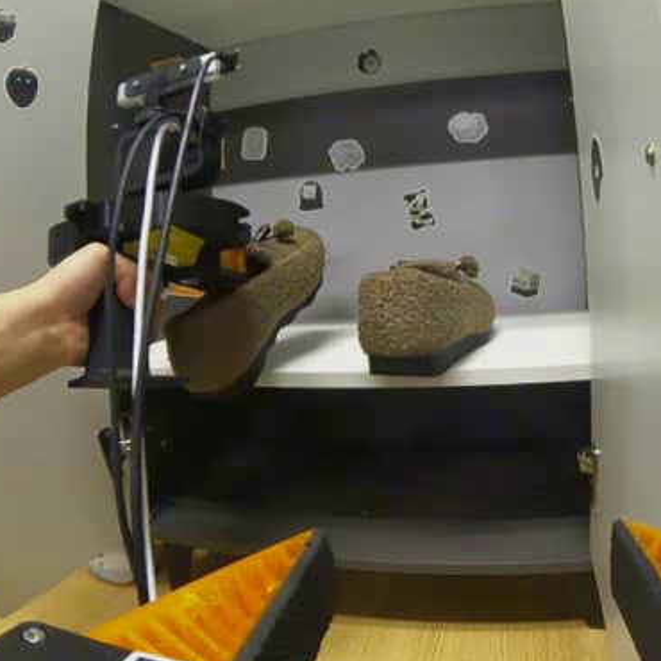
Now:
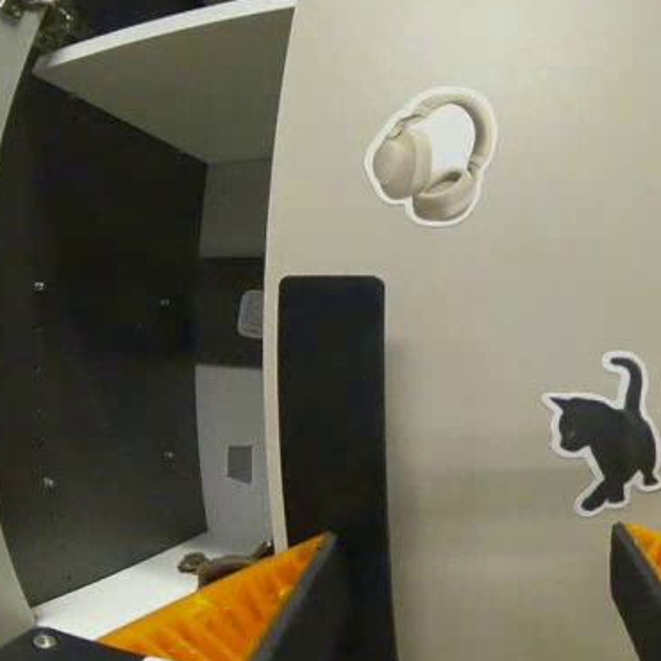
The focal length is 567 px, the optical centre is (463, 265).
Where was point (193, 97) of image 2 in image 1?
[209, 12]
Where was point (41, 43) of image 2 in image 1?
out of view
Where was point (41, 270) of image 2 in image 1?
[120, 119]
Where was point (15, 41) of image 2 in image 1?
out of view
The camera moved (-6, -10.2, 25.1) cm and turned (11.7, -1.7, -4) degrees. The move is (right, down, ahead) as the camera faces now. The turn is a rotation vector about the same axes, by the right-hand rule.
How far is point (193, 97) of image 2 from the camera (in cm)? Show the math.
Same point in image 1: (209, 12)
Lens distortion: too large to triangulate
Estimated depth ≈ 37.6 cm
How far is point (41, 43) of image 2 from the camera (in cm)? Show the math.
Same point in image 1: out of view, so can't triangulate
Estimated depth ≈ 29.0 cm
